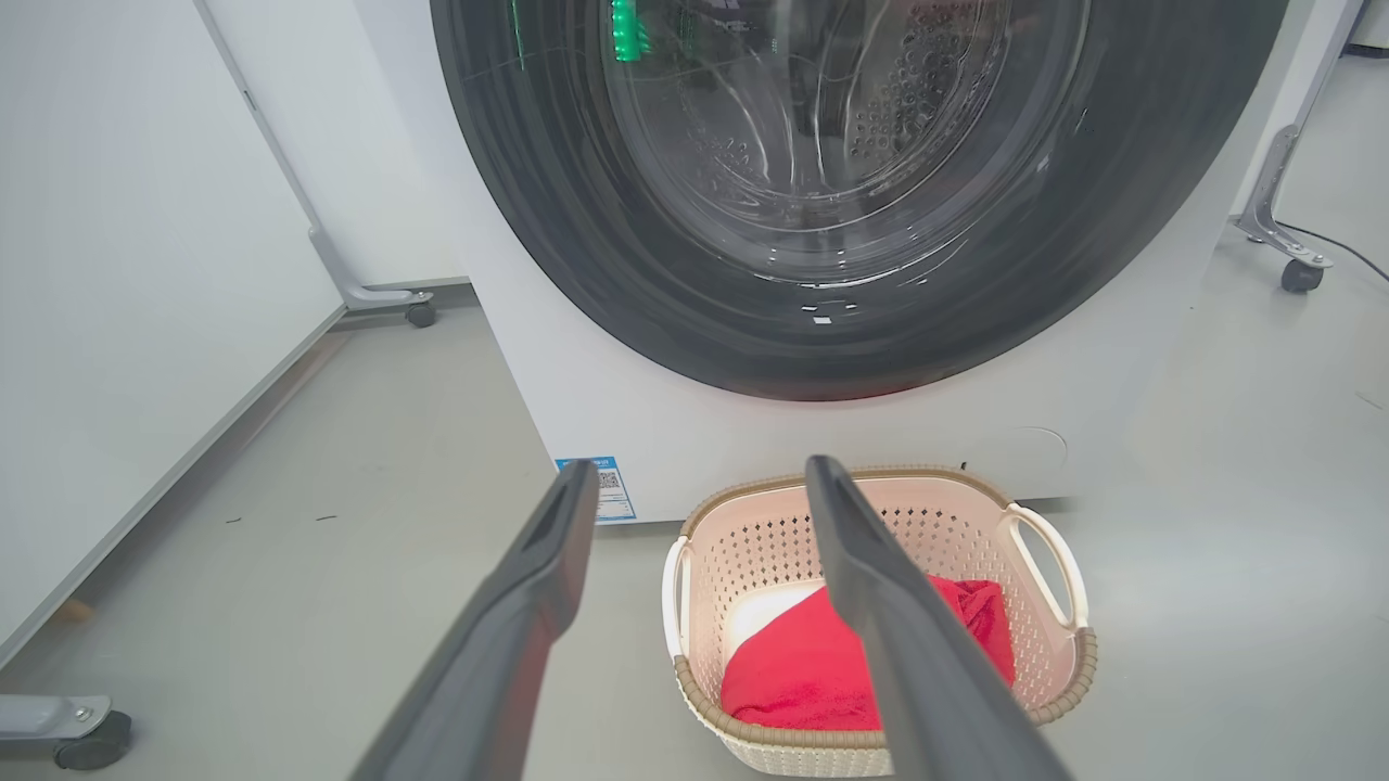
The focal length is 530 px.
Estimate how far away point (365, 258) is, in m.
1.029
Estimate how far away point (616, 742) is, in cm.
43.6
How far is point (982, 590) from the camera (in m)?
0.409
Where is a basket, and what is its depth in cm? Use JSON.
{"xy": [760, 542], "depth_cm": 48.9}
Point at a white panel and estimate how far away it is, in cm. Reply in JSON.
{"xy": [131, 272], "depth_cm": 63.7}
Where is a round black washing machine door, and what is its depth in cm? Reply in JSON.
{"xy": [846, 195], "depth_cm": 39.0}
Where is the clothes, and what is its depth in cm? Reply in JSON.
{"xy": [792, 685], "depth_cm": 37.3}
